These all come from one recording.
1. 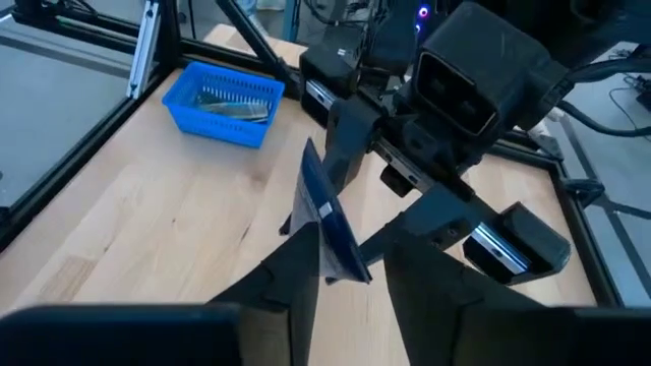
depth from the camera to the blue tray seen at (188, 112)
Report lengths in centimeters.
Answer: 45.9
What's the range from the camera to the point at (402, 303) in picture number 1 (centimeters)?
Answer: 8.9
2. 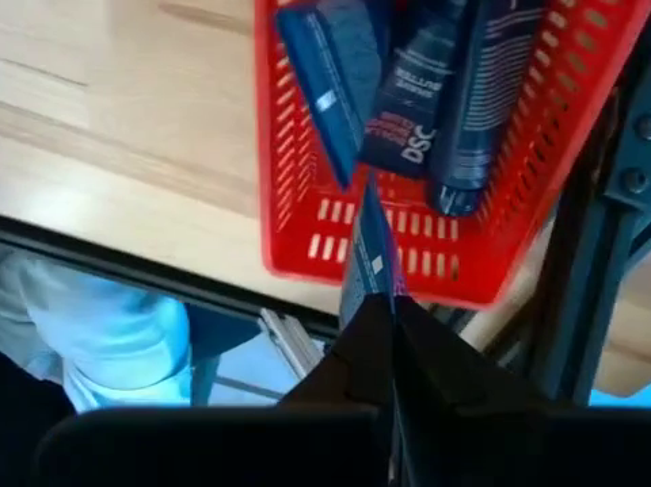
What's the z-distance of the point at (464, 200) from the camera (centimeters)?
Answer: 19.6
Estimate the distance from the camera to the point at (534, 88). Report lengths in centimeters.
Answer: 16.0
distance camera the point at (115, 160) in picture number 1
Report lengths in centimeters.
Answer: 44.4
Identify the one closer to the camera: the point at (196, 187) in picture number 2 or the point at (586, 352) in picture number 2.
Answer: point at (586, 352) in picture number 2
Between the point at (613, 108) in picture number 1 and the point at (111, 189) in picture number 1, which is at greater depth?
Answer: point at (613, 108) in picture number 1
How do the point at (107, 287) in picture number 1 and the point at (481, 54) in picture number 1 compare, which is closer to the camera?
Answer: point at (481, 54) in picture number 1
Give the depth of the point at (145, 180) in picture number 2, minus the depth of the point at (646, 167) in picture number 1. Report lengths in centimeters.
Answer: -202.0
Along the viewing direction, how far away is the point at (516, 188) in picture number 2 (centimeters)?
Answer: 17.6
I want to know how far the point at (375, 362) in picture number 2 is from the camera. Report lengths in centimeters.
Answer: 7.1
